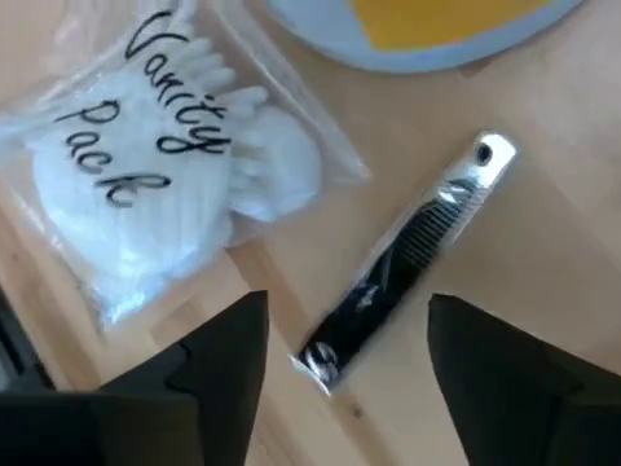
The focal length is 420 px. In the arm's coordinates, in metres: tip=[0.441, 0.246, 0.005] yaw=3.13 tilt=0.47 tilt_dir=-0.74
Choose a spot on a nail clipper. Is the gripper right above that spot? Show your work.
Nail clipper: at (405, 260)
Spot straight below the gripper: (360, 297)
Error right in the image ≈ 0.013 m
Error up in the image ≈ 0.011 m
Image right, in the arm's axes = (cos(yaw), sin(yaw)) = (cos(3.13), sin(3.13)) = (-1.000, 0.012)
Image up, in the arm's axes = (-sin(yaw), cos(yaw)) = (-0.012, -1.000)
Move = error right × image right + error up × image up = 0.013 × (-1.000, 0.012) + 0.011 × (-0.012, -1.000) = (-0.013, -0.011) m
New position = tip + move = (0.441, 0.246) + (-0.013, -0.011) = (0.428, 0.235) m
Length of the move = √((-0.013)² + (-0.011)²) = 0.017 m
Lined up (within 0.02 m)? 0.017 < 0.02, so yes
